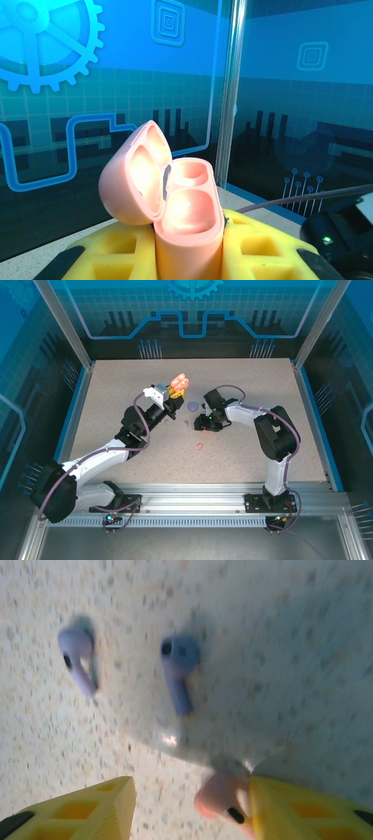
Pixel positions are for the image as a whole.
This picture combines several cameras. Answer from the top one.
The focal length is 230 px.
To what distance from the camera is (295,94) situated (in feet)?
2.240

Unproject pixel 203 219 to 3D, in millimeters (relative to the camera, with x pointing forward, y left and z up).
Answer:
(80, -6, -28)

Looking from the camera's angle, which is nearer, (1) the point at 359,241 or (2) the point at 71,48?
(1) the point at 359,241

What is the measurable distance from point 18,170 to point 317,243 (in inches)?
20.76

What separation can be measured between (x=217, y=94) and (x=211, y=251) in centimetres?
78.9

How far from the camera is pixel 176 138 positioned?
73.7 cm

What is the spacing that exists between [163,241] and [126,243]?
0.013m

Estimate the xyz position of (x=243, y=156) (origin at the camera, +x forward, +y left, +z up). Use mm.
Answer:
(851, -213, -63)

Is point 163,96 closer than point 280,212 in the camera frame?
Yes

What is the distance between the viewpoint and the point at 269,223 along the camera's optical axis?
0.655 meters

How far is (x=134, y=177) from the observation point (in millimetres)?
70

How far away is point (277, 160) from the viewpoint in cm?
75.4

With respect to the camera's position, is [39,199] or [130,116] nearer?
[39,199]

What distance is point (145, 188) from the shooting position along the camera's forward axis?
73 mm

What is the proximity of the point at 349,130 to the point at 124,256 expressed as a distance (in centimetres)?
69.9

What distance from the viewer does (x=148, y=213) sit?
0.064 m

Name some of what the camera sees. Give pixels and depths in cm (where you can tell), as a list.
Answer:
- lid (133, 174)
- open pale pink charging case (187, 217): 8.1 cm

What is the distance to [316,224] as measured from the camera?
0.721 feet
